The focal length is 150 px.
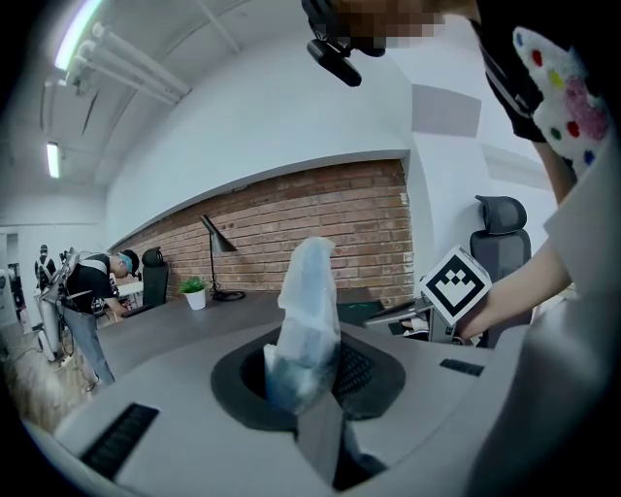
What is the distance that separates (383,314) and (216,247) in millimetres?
857

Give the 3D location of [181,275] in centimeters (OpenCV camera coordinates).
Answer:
(-119.4, 25.5, 110.4)

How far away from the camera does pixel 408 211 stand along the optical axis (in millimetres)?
693

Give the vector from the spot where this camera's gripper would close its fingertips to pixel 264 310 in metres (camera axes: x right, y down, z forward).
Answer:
(-0.217, 0.235, 0.523)

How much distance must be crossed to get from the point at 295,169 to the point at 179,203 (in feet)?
3.057

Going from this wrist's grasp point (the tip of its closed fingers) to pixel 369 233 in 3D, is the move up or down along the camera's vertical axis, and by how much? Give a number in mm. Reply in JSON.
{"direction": "up", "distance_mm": 132}

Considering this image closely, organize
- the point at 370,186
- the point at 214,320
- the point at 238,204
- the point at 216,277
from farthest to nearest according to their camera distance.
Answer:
the point at 216,277 → the point at 238,204 → the point at 370,186 → the point at 214,320

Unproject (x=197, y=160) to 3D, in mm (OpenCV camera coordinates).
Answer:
(-803, -628, 804)

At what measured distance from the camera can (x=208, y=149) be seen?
30.58 inches

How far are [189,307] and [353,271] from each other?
0.967 meters

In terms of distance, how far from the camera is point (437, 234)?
49.8cm

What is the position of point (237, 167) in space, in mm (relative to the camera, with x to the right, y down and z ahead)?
(-417, -466, 733)

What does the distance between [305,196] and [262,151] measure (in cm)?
34.5

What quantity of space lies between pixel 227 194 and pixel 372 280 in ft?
3.557

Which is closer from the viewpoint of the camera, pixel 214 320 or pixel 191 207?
pixel 214 320

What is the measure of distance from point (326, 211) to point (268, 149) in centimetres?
46.3

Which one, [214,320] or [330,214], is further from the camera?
[330,214]

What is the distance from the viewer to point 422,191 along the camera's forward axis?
1.778 ft

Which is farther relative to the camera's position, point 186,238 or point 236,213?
point 186,238

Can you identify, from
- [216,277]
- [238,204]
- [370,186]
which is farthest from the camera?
[216,277]

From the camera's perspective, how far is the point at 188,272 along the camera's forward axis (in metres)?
1.073

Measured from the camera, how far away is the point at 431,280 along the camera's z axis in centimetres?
14.5

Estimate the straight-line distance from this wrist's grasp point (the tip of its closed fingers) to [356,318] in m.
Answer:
0.313

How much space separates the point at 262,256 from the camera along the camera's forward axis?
89.0cm

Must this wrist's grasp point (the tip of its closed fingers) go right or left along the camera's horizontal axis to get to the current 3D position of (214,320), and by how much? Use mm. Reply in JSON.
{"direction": "left", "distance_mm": 421}

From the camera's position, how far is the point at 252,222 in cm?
88.8

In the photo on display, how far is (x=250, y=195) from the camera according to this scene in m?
0.877
